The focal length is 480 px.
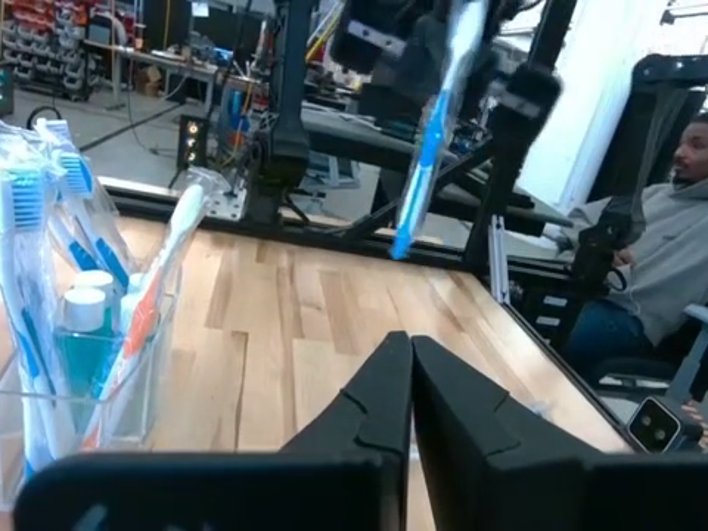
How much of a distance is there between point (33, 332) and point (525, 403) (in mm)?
429

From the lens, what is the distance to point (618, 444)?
450 mm

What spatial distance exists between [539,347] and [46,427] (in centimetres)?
54.4

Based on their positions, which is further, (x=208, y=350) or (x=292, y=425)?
(x=208, y=350)

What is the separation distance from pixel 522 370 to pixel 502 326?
10.8 centimetres

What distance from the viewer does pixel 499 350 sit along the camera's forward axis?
22.94 inches

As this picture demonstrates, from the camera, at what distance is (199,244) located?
668 millimetres

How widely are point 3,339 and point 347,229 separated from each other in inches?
19.26

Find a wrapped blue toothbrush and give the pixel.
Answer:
(425, 148)

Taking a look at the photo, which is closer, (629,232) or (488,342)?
(488,342)

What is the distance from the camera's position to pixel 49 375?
0.867 ft

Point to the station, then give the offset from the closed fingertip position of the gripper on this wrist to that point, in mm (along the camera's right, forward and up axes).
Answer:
(59, 347), offset (-183, 170, -27)

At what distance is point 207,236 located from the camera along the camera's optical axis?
2.286 ft

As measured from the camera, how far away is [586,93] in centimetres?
354.5

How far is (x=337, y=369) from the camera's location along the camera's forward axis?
0.47 m

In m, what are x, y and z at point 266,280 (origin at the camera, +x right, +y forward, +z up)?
(-0.111, 0.609, -0.020)

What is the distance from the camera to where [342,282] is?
657 millimetres

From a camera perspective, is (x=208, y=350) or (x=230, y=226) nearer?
(x=208, y=350)

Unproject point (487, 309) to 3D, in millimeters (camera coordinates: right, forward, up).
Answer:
(196, 694, -64)
